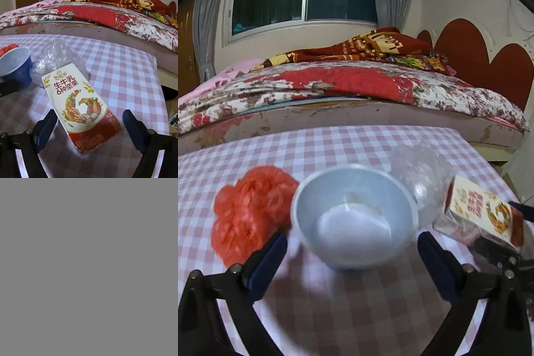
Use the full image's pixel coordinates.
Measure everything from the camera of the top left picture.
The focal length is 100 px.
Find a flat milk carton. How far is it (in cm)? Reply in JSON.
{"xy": [82, 107], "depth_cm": 9.9}
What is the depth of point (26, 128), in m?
0.109
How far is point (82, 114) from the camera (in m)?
0.095
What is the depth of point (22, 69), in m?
0.126
